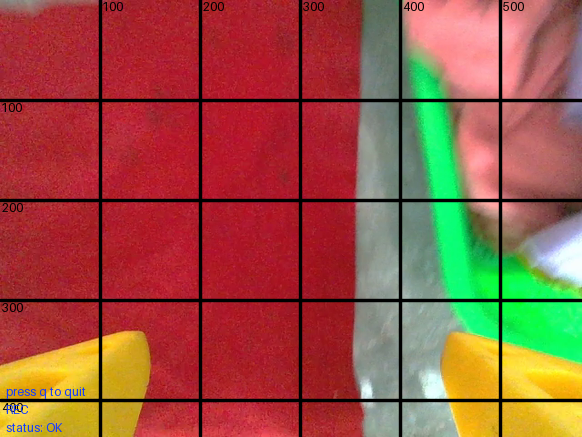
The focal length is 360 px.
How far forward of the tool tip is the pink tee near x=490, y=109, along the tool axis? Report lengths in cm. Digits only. 11.2
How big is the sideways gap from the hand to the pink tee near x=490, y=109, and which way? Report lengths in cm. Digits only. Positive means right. 9.7
